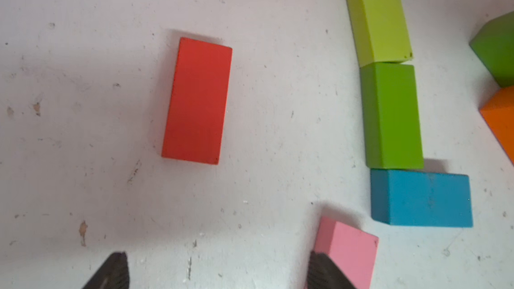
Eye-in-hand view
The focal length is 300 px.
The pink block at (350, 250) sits 102mm from the gripper's fingertips.
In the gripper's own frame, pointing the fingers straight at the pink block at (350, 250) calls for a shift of 73mm to the right and 53mm down.
